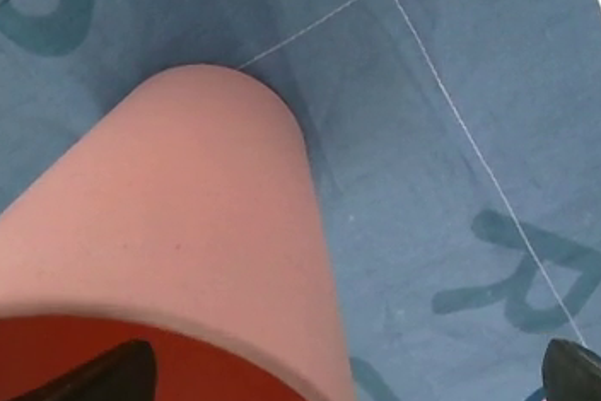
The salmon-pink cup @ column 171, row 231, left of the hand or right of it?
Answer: left
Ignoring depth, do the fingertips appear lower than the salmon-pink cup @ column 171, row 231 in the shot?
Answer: yes
